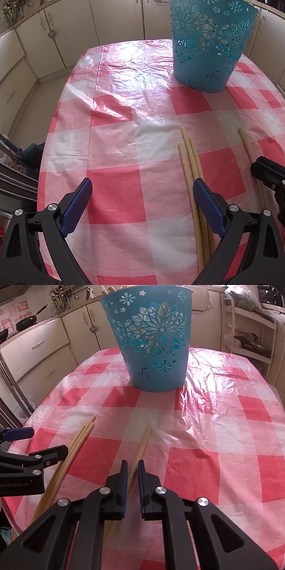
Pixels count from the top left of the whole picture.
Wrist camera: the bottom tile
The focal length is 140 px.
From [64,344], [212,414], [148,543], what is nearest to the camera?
[148,543]

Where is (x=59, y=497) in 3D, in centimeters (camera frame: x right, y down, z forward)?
(-8.9, 7.5, 11.0)

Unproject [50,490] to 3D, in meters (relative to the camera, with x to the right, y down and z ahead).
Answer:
(-0.104, 0.071, 0.116)

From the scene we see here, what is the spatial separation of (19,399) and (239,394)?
0.773m

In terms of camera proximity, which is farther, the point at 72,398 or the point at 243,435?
the point at 72,398

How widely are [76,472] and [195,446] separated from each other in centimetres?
13.3

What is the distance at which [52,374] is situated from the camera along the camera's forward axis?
3.342 ft

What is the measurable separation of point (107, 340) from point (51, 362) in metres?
0.582

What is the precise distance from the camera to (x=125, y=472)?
0.101 meters

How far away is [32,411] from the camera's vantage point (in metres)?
0.499

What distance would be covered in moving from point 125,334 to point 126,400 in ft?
0.320

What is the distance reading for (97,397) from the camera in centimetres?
21.9

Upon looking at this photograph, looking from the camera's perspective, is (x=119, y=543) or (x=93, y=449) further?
(x=93, y=449)

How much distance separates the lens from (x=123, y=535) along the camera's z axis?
8.6 cm

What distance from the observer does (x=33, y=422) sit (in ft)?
0.669

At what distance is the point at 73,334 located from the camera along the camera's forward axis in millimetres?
1001

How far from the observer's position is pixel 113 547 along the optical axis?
0.257 feet
